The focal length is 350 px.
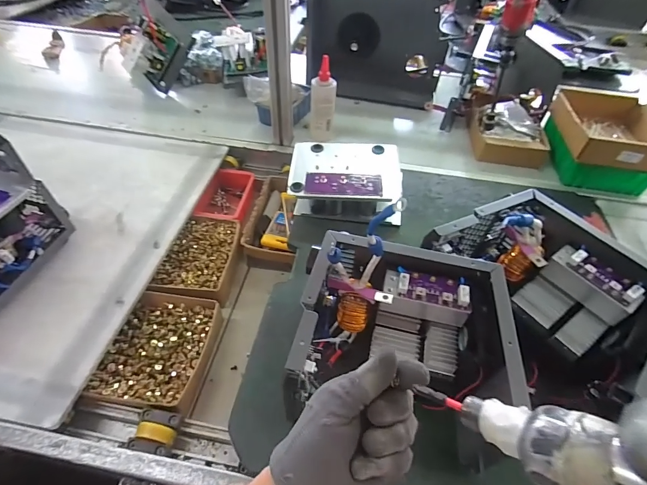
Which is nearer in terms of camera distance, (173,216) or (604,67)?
(173,216)

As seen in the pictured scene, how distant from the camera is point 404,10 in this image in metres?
0.852

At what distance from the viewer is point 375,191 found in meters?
0.614

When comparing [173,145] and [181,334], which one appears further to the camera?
[173,145]

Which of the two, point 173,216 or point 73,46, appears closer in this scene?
point 173,216

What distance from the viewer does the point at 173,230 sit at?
64.3 centimetres

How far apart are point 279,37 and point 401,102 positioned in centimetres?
44.5

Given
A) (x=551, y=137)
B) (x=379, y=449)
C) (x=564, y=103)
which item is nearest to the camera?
(x=379, y=449)

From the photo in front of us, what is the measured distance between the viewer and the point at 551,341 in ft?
1.493

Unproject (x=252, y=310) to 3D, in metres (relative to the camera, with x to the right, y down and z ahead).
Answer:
(-0.126, 0.121, 0.624)

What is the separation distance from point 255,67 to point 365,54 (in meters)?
0.287

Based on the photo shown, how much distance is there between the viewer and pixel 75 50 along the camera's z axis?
1.112m

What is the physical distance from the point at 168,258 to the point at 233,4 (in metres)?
1.207

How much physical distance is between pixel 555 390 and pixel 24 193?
2.545ft

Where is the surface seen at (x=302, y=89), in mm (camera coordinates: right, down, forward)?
(-50, -365, 844)

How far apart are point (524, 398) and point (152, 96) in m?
1.060

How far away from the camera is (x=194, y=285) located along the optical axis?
0.600 m

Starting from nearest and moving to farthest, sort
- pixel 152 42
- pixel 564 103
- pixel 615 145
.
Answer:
pixel 615 145
pixel 564 103
pixel 152 42

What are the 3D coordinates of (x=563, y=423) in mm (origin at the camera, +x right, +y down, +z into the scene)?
(113, 85, 165)

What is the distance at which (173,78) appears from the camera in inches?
37.51

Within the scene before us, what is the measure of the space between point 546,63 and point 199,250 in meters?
0.894

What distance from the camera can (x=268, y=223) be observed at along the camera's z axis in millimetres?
712

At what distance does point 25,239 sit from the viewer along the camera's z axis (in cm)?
55.9
